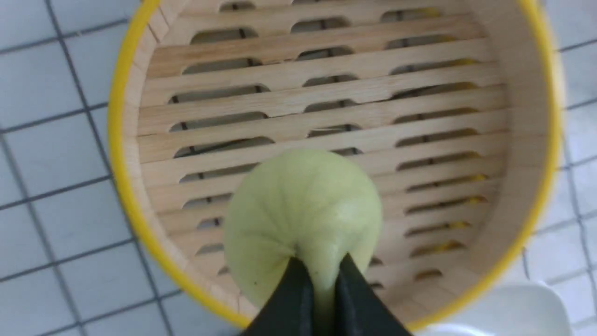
Range to the point at 84,42, in cm? -> 23.2
Judging from the image, how far is the point at 212,294 from the point at 172,220, in cm? -> 4.2
Can you tell if the point at 70,101 is closer to the camera than the point at 212,294? Yes or no? -> no
